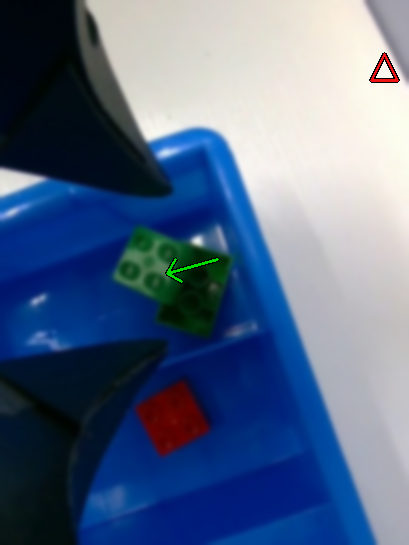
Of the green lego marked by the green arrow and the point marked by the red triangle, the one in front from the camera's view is the green lego marked by the green arrow.
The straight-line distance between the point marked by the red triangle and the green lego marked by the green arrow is 198 mm.
